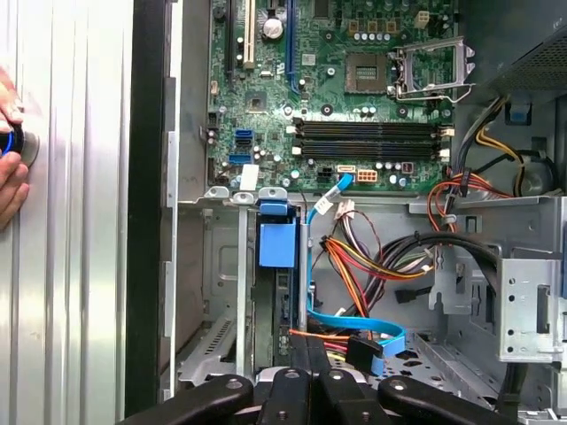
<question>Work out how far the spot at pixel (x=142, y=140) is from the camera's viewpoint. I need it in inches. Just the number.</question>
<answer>7.8</answer>
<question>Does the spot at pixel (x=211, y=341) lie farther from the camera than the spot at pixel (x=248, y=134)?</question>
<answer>no</answer>
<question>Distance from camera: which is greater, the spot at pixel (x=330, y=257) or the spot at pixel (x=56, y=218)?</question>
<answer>spot at pixel (x=56, y=218)</answer>
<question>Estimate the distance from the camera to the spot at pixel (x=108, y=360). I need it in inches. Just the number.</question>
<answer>14.9</answer>
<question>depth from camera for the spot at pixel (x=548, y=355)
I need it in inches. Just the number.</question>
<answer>7.9</answer>
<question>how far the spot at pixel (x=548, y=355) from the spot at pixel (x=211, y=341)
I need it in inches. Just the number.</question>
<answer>9.1</answer>
